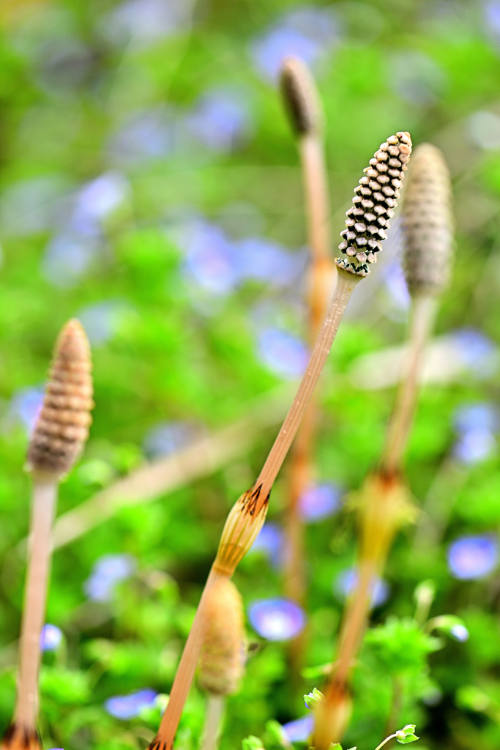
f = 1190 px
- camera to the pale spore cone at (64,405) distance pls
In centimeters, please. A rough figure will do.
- Around 19 centimeters.
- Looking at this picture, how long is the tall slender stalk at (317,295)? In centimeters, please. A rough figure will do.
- About 14 centimeters, I think.
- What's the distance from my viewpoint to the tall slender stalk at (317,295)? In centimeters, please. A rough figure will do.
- 27 centimeters or so.
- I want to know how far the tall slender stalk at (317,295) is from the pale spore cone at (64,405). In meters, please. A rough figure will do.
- Best guess: 0.10 meters.
